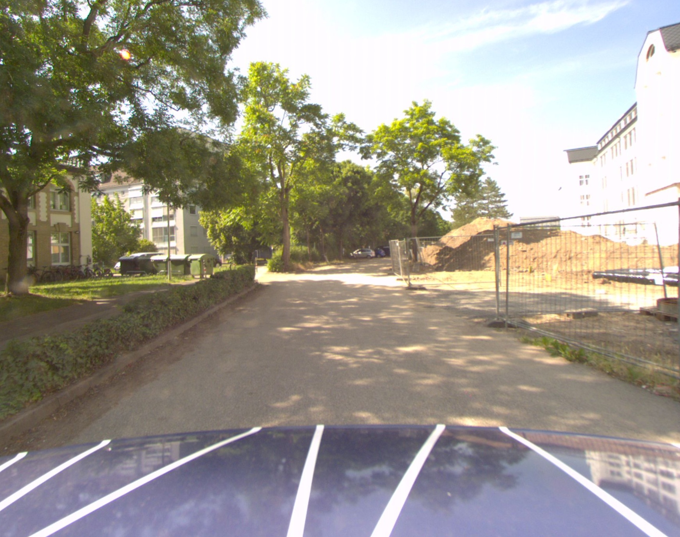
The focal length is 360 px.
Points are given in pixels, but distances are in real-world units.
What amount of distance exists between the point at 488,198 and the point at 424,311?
7930 centimetres

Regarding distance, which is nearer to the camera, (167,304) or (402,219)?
(167,304)

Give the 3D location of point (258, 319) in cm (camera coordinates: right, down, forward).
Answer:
(-206, 127, 895)

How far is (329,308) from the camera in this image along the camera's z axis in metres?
10.7

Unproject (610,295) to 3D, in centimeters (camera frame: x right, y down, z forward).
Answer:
(855, 80, 1189)

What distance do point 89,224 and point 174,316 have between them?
75.5 ft

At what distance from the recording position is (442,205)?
92.9ft

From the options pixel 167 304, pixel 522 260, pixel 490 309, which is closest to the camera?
pixel 167 304

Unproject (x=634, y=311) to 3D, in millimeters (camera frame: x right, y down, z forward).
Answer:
(7164, 1011, 9194)

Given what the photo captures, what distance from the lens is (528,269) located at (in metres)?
19.3

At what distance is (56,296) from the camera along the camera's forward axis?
42.3 ft

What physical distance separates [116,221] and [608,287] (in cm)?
4241

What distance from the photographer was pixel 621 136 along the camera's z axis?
53.6 metres

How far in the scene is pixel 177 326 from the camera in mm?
6887

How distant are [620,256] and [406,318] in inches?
508

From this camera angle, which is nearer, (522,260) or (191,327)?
(191,327)

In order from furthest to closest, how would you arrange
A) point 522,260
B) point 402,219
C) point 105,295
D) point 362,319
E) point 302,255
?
point 402,219 > point 302,255 > point 522,260 > point 105,295 > point 362,319

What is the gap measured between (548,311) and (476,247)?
14.6m

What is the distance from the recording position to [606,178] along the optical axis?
63627mm

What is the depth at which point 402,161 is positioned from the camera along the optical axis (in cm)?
2413

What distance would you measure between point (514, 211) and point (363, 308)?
7798 cm

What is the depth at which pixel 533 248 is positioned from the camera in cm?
2046

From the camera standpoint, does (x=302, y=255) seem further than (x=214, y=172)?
Yes
